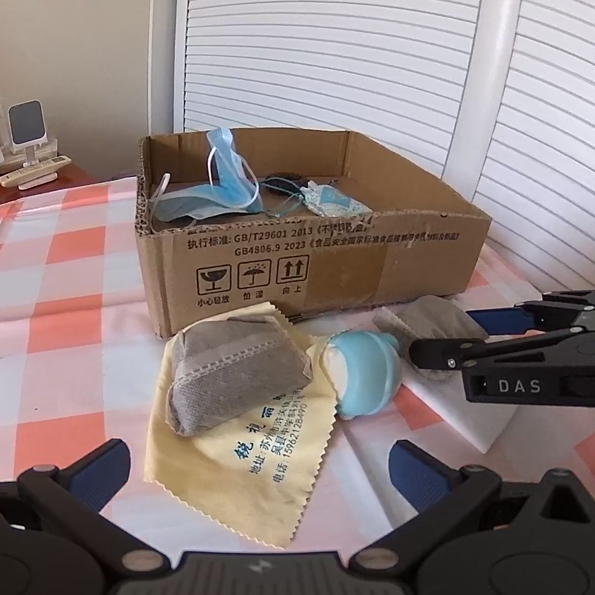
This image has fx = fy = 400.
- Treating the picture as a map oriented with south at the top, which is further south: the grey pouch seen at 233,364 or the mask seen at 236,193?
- The mask
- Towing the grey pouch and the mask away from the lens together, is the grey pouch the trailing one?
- Yes
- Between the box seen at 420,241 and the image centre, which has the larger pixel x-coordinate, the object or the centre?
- The object
